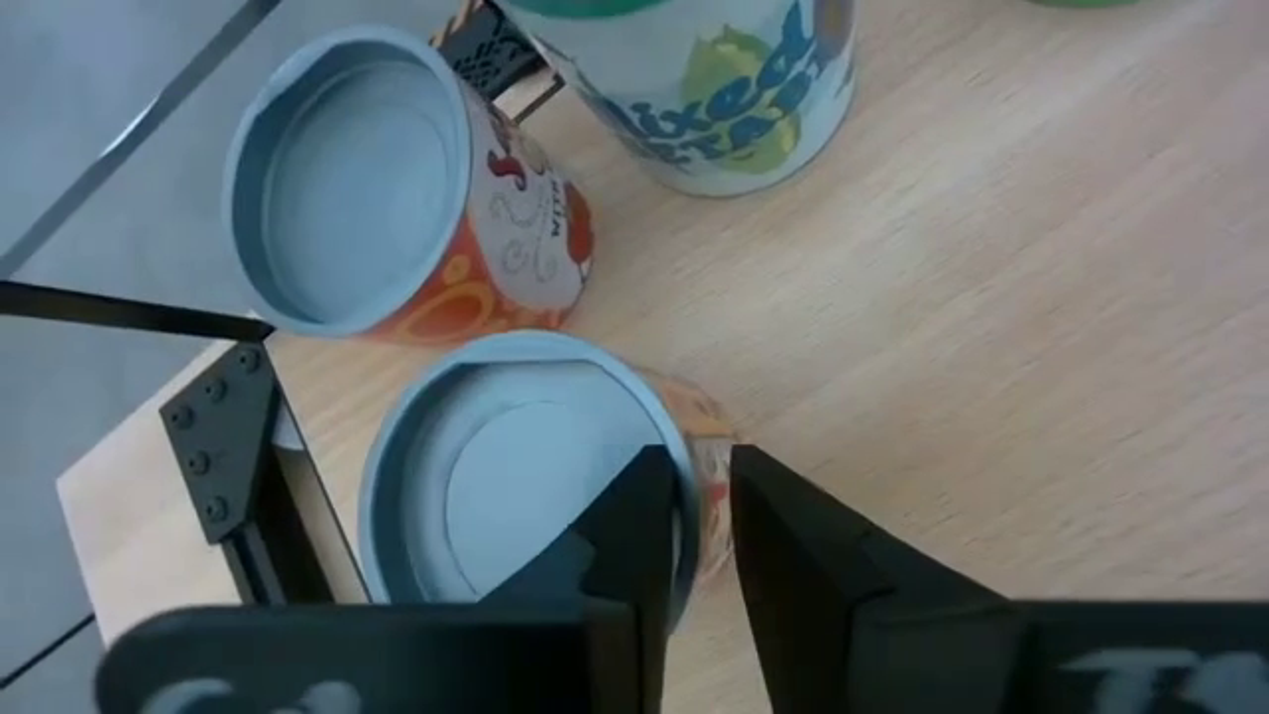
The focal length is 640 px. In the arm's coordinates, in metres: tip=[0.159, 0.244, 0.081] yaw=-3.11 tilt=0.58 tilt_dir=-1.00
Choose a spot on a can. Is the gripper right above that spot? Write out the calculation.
Can: pixel (407, 219)
Spot straight below the gripper: (700, 475)
Offset right in the image ~ -0.056 m
Offset up in the image ~ 0.050 m
Image right, in the arm's axes = (cos(yaw), sin(yaw)) = (cos(-3.11), sin(-3.11)) = (-1.000, -0.032)
Image up, in the arm's axes = (-sin(yaw), cos(yaw)) = (0.032, -1.000)
Move = offset right * image right + offset up * image up = -0.056 * (-1.000, -0.032) + 0.050 * (0.032, -1.000) = (0.058, -0.048) m
Target = tip + move = (0.159, 0.244) + (0.058, -0.048) = (0.217, 0.196) m
Distance to move = sqrt(0.058**2 + (-0.048)**2) = 0.075 m
Lined up (within 0.02 m)? 0.075 >= 0.02, so no
